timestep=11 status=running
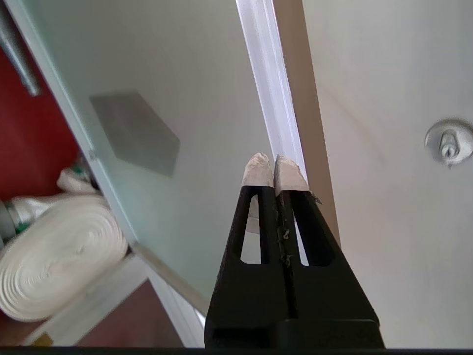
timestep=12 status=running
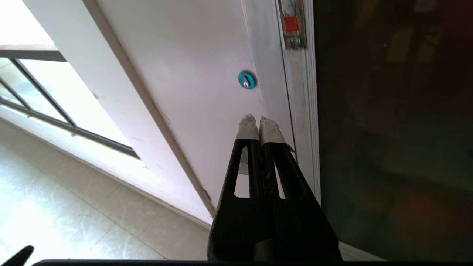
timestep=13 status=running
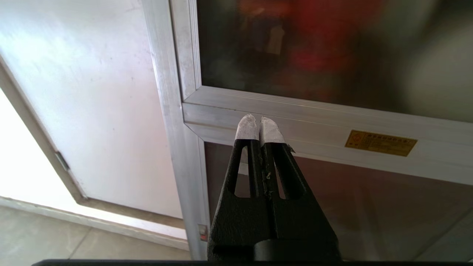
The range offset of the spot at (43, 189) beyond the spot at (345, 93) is seventy-six centimetres.
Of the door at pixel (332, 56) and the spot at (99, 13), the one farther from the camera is the spot at (99, 13).
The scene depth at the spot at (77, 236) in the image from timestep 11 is sixty-seven centimetres.
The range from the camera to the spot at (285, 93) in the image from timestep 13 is thirty-four centimetres.
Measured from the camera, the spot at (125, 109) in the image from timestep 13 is seventy-one centimetres away.
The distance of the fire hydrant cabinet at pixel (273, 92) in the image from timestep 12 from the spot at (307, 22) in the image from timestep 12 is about nine centimetres.
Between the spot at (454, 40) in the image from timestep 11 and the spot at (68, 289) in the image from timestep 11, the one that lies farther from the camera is the spot at (68, 289) in the image from timestep 11.
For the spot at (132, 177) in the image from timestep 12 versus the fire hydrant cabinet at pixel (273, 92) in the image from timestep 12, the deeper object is the spot at (132, 177) in the image from timestep 12.
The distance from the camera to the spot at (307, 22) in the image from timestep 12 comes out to twenty-one centimetres.
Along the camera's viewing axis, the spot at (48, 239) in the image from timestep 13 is one hundred fifteen centimetres out.
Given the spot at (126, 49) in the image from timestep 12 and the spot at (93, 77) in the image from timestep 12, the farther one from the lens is the spot at (93, 77) in the image from timestep 12.
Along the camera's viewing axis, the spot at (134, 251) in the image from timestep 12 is one hundred sixty-six centimetres out.
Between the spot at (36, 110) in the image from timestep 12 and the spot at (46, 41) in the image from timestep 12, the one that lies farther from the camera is the spot at (36, 110) in the image from timestep 12.
